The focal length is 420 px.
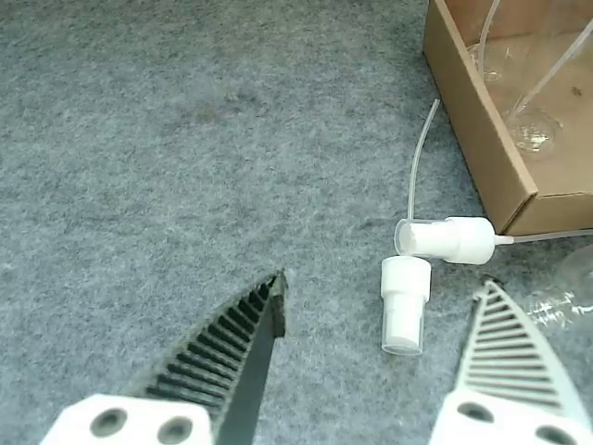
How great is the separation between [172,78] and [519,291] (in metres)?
0.249

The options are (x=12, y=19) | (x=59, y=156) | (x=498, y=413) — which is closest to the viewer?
(x=498, y=413)

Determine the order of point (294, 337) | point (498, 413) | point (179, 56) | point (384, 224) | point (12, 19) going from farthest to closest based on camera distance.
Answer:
1. point (12, 19)
2. point (179, 56)
3. point (384, 224)
4. point (294, 337)
5. point (498, 413)

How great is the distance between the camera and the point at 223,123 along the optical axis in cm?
26.5

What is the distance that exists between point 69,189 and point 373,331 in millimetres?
192

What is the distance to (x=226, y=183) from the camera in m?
0.243

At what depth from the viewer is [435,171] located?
0.237 metres

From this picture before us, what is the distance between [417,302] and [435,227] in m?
0.036

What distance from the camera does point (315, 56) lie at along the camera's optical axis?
0.290 meters

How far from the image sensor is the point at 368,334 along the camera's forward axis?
195mm

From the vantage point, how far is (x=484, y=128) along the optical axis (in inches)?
8.21

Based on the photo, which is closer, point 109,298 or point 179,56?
point 109,298

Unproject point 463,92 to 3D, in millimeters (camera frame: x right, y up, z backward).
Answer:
(90, 70, -226)

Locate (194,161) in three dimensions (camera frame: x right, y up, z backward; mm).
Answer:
(-61, 37, -252)

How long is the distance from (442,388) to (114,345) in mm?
152

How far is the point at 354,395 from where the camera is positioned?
0.183 m

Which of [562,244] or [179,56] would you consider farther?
[179,56]

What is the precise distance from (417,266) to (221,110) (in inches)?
6.31

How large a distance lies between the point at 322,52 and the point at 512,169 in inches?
6.34

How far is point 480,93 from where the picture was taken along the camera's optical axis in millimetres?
209

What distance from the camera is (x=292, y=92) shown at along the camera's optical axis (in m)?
0.275

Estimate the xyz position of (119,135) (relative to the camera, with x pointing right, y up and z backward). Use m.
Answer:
(-0.112, 0.055, -0.267)

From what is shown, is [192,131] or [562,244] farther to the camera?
[192,131]
